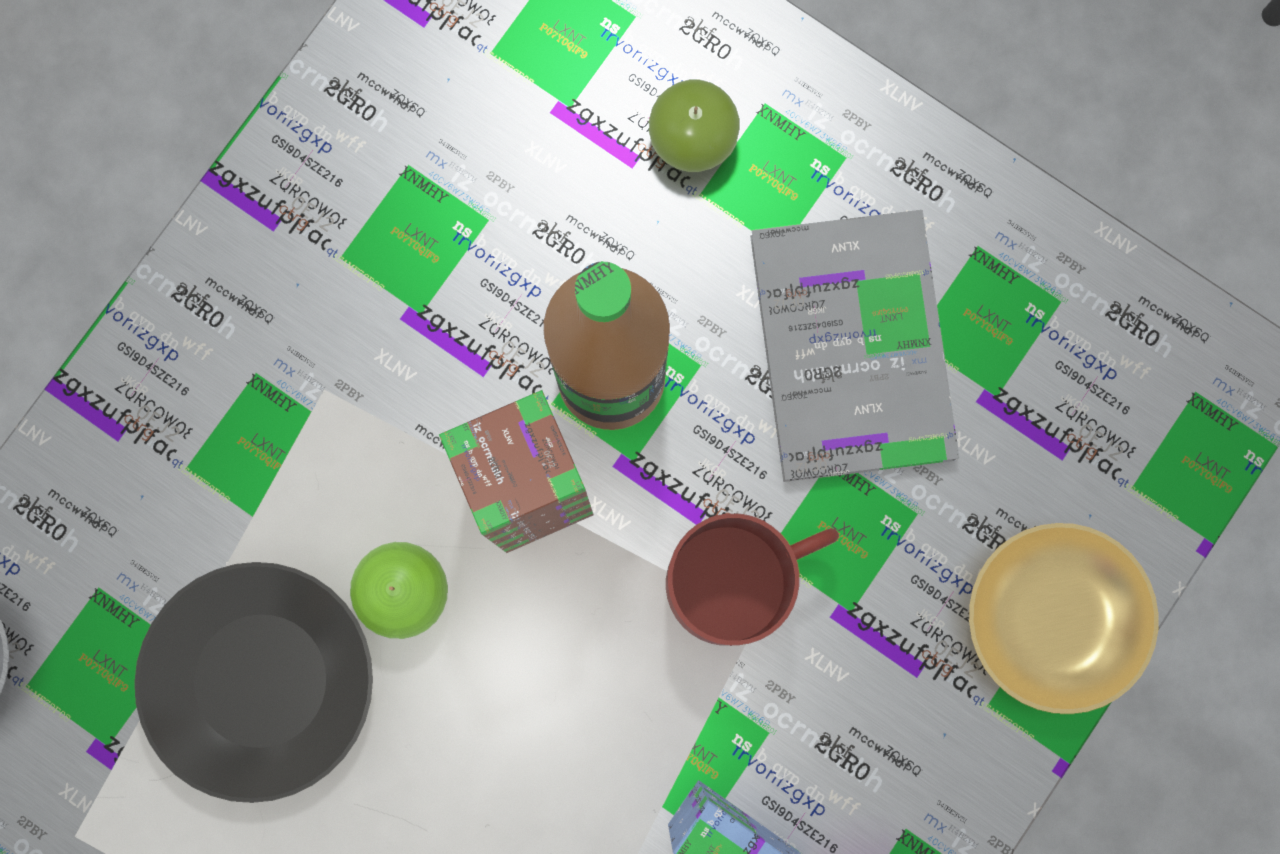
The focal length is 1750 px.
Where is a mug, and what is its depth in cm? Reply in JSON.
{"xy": [736, 578], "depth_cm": 121.0}
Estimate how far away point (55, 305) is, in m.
2.058
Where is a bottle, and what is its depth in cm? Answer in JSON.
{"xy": [608, 345], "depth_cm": 100.0}
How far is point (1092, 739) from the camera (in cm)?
199.6
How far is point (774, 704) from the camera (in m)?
1.203
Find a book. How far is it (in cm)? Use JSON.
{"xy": [853, 345], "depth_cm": 121.8}
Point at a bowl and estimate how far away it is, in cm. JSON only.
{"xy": [1063, 618], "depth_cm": 120.7}
